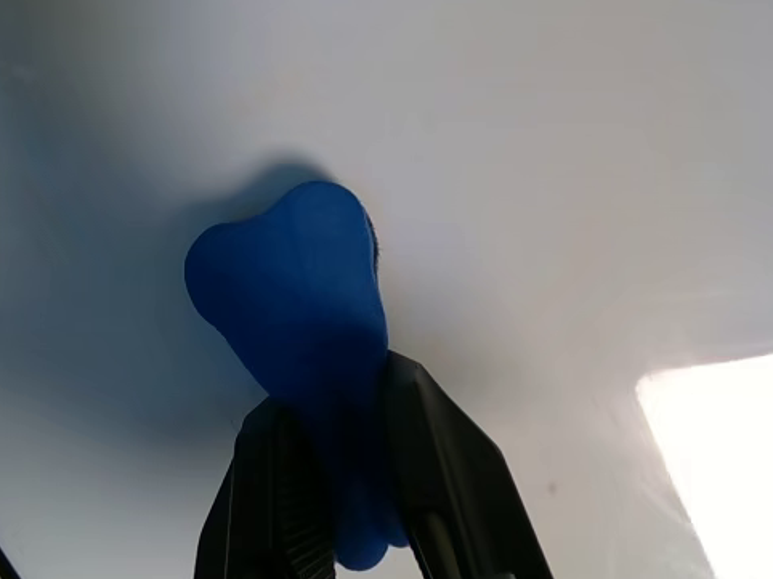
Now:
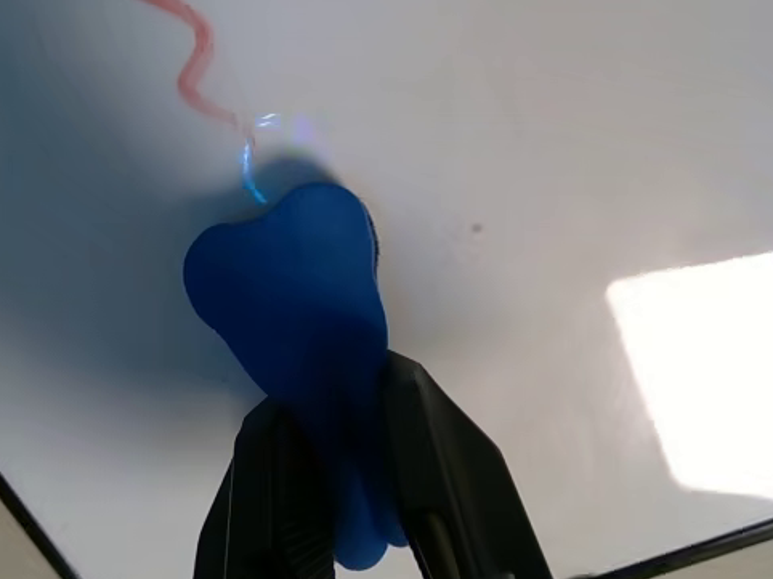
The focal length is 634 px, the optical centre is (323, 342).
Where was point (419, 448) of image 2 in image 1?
on the gripper
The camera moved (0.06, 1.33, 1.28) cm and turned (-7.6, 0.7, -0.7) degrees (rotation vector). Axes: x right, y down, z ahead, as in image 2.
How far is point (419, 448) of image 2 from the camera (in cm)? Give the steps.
In image 1: it moves with the camera, so can't triangulate
Depth by eye ≈ 9.6 cm
